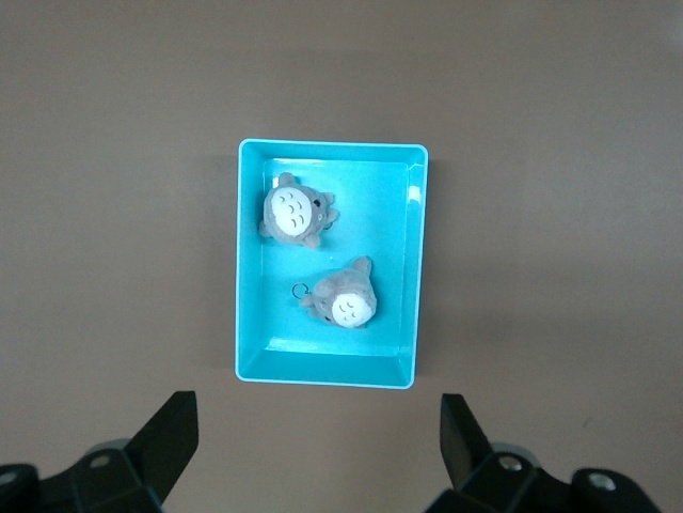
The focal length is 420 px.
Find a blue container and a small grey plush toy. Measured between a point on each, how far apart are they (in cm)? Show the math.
Blue container: pixel (376, 182), depth ≈ 63.0 cm
Small grey plush toy: pixel (297, 213), depth ≈ 56.8 cm
Difference across the image ≈ 12.5 cm
Depth difference = 63.0 - 56.8 = 6.2 cm
Distance = sqrt(difference across the image^2 + depth difference^2) = sqrt(12.5^2 + 6.2^2) = 14.0 cm
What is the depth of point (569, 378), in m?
0.652
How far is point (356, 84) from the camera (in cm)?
61.4
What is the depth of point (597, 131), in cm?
61.2
